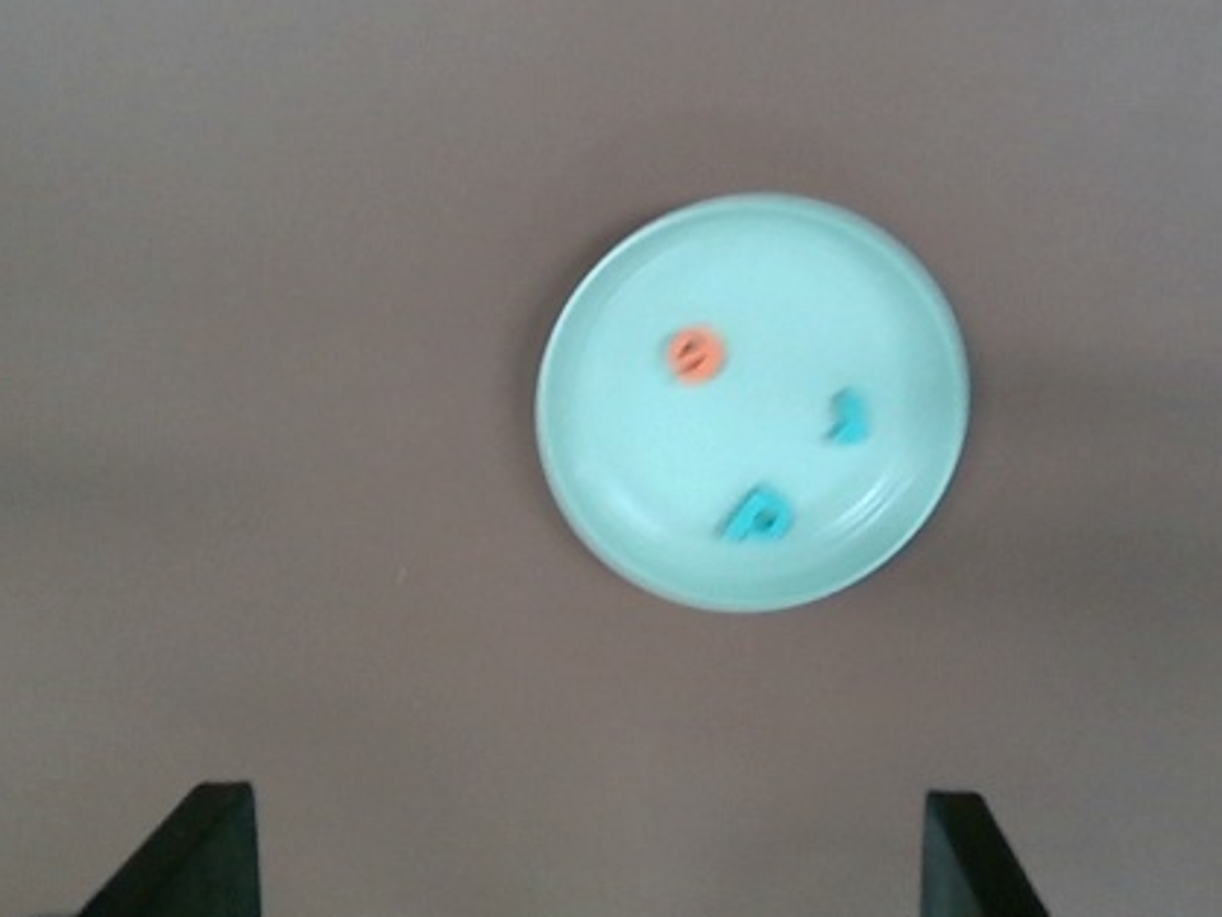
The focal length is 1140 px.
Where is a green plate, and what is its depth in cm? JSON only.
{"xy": [757, 370], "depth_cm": 53.8}
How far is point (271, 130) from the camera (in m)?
0.508
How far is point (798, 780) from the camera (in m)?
0.608
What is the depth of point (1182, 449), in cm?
55.9
